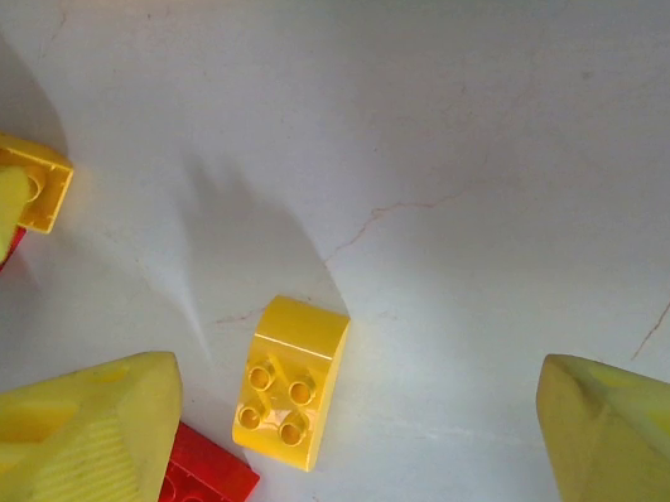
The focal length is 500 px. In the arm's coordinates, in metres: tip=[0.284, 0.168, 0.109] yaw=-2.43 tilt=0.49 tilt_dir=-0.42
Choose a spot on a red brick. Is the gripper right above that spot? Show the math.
Red brick: at (206, 479)
Where the gripper would land: (415, 283)
Gap right in the picture ≈ -0.077 m
Gap up in the picture ≈ -0.076 m
Picture right, in the arm's axes = (cos(yaw), sin(yaw)) = (cos(-2.43), sin(-2.43)) = (-0.757, -0.653)
Picture up, in the arm's axes = (-sin(yaw), cos(yaw)) = (0.653, -0.757)
Move = gap right * picture right + gap up * picture up = -0.077 * (-0.757, -0.653) + (-0.076) * (0.653, -0.757) = (0.009, 0.108) m
Target = tip + move = (0.284, 0.168) + (0.009, 0.108) = (0.293, 0.276) m
Distance to move = sqrt(0.009^2 + 0.108^2) = 0.108 m
Lined up (within 0.02 m)? 0.108 >= 0.02, so no
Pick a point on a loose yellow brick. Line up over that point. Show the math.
Loose yellow brick: at (289, 399)
Where the gripper would land: (415, 283)
Gap right in the picture ≈ -0.043 m
Gap up in the picture ≈ -0.041 m
Picture right, in the arm's axes = (cos(yaw), sin(yaw)) = (cos(-2.43), sin(-2.43)) = (-0.757, -0.653)
Picture up, in the arm's axes = (-sin(yaw), cos(yaw)) = (0.653, -0.757)
Move = gap right * picture right + gap up * picture up = -0.043 * (-0.757, -0.653) + (-0.041) * (0.653, -0.757) = (0.006, 0.059) m
Target = tip + move = (0.284, 0.168) + (0.006, 0.059) = (0.290, 0.227) m
Distance to move = sqrt(0.006^2 + 0.059^2) = 0.059 m
Lined up to begin with (within 0.02 m)? 0.059 >= 0.02, so no
